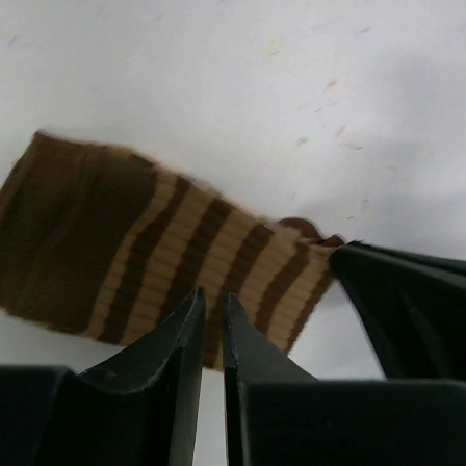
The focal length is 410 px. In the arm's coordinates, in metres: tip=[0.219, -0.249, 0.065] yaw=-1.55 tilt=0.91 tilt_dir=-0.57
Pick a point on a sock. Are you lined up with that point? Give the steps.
Sock: at (137, 250)
Where the gripper would land if lowered vertically: (167, 280)
Offset right in the image ≈ -0.015 m
Offset up in the image ≈ 0.014 m
Image right, in the arm's axes = (cos(yaw), sin(yaw)) = (cos(-1.55), sin(-1.55)) = (0.021, -1.000)
Image up, in the arm's axes = (-sin(yaw), cos(yaw)) = (1.000, 0.021)
Move = offset right × image right + offset up × image up = -0.015 × (0.021, -1.000) + 0.014 × (1.000, 0.021) = (0.014, 0.015) m
Target = tip + move = (0.219, -0.249) + (0.014, 0.015) = (0.233, -0.234) m
Distance to move = √(0.014² + 0.015²) = 0.021 m
Lined up (within 0.02 m)? 0.021 ≥ 0.02, so no
